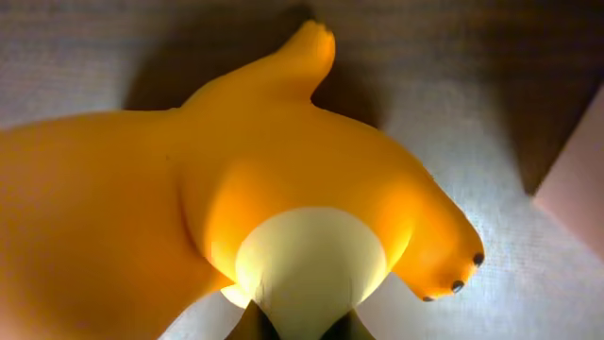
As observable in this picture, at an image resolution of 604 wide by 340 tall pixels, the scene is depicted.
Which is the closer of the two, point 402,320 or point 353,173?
point 353,173

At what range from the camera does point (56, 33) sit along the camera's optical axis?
3.85 inches

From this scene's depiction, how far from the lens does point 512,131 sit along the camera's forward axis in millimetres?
103

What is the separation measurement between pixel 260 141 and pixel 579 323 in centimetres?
17.1

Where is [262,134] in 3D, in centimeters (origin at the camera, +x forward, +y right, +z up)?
(8.0, -1.1, 0.9)

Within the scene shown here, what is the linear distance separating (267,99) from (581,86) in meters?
0.098

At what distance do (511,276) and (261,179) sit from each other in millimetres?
122

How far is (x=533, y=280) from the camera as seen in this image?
0.430 feet

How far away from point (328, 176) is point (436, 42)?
5.5cm

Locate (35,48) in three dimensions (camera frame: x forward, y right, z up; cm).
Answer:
(10.0, -8.9, 4.0)

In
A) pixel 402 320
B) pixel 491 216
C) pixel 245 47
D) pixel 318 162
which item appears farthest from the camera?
pixel 402 320

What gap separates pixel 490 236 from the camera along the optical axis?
4.81 inches

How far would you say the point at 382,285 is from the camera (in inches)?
5.40

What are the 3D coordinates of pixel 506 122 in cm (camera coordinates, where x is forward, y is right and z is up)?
(10.1, 6.8, 1.6)

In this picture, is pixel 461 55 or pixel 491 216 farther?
pixel 491 216

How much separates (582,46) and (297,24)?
0.085 meters

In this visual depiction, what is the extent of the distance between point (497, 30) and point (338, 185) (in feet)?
0.224

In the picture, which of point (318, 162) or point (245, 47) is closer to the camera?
point (318, 162)

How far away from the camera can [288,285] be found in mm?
70

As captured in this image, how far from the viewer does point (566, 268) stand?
5.01 inches

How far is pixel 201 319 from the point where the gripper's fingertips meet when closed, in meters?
0.085

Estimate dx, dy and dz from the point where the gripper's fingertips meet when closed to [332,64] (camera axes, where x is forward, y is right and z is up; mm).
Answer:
(2, 10, 67)

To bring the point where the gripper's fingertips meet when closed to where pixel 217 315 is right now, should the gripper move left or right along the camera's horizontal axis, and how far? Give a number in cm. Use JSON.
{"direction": "left", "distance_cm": 4.1}

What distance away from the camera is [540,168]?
0.108 metres

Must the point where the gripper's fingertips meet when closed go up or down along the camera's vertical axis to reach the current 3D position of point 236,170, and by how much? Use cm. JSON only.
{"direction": "up", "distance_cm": 3.4}

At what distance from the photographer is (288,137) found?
7.9 cm

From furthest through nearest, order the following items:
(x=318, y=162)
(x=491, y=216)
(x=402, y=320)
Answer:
(x=402, y=320) → (x=491, y=216) → (x=318, y=162)
